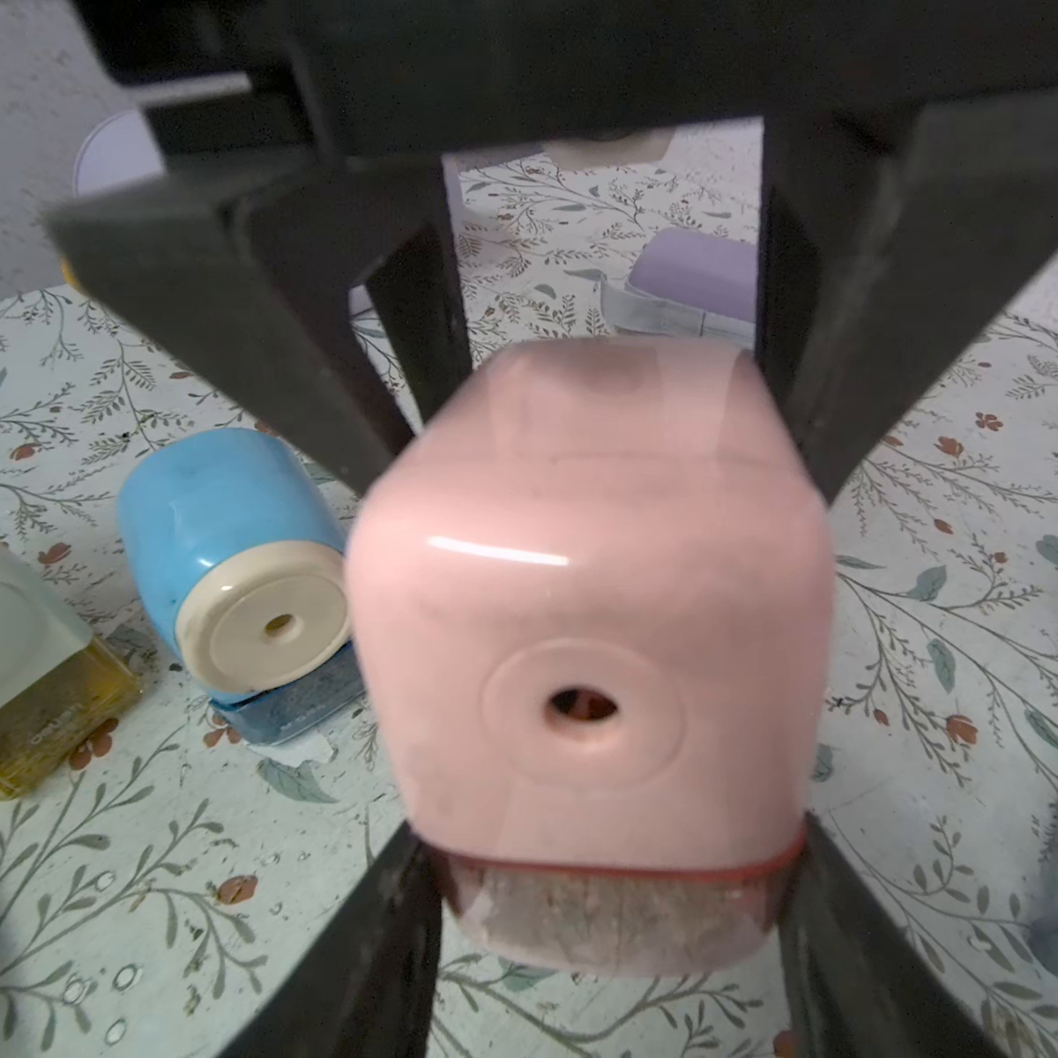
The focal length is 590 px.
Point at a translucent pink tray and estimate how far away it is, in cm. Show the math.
Pixel: (607, 917)
Edges: (456, 916), (777, 908)
Apparent size = √((777 − 456)² + (916 − 908)²) = 321 px
True size ≈ 4.6 cm
Distance = focal length × true size / apparent size = 590 × 4.6 / 321 = 8.5 cm
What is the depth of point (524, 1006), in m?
0.168
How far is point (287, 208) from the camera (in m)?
0.061
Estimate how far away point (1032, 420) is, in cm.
36.4
